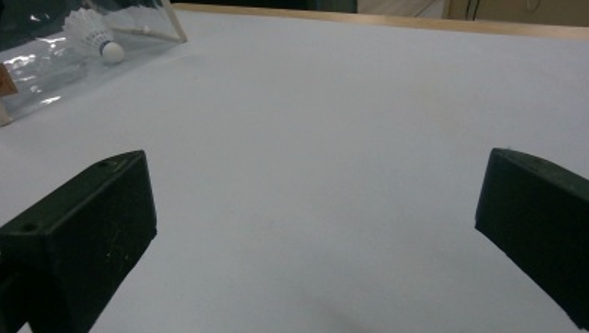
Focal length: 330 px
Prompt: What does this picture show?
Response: Two dark gripper fingers are held over a mostly empty pale tabletop, with a white shuttlecock by some clear plastic at the upper left.

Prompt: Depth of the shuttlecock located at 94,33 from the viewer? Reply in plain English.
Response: The depth is 0.481m.

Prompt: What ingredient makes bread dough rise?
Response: Usually yeast.

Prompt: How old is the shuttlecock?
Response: The photo can't tell me that.

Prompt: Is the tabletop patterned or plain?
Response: The tabletop is plain, pale and unpatterned, with only a few faint smudges.

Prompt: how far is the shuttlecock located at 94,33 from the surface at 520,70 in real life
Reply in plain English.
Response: Around 0.547m.

